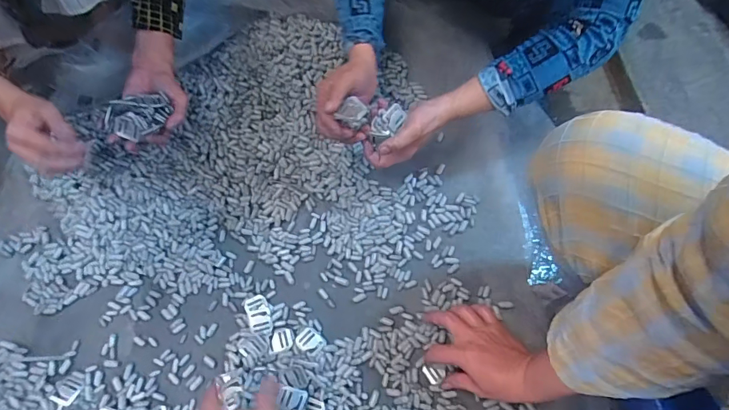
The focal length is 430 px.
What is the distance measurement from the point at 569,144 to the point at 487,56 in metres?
0.476

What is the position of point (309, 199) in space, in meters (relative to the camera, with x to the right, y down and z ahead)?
(-0.085, -0.008, 0.661)

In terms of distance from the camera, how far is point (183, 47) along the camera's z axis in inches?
29.29

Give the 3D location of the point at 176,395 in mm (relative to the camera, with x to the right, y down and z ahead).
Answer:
(-244, 248, 558)

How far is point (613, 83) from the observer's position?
0.887 metres

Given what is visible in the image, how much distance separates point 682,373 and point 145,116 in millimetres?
647

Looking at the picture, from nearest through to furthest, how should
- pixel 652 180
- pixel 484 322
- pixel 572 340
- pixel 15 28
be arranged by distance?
pixel 652 180
pixel 572 340
pixel 484 322
pixel 15 28

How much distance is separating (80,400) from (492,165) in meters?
0.656

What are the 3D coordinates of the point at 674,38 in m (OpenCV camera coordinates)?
(0.636, -0.342, 0.879)

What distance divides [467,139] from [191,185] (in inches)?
17.45

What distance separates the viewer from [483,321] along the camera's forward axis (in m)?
0.517

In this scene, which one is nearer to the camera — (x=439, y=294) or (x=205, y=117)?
(x=439, y=294)

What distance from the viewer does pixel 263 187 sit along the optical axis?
67.5 cm

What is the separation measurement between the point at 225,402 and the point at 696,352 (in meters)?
0.485

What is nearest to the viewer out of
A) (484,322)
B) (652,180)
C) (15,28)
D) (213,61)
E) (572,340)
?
(652,180)

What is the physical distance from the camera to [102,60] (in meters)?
0.680

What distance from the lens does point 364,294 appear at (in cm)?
60.0

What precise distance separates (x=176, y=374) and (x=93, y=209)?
0.278m

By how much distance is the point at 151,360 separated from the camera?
1.886ft

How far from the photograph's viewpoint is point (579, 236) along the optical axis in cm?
35.9

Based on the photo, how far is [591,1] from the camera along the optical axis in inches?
19.69

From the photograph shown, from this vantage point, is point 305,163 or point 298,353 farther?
point 305,163

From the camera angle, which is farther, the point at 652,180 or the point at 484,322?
the point at 484,322
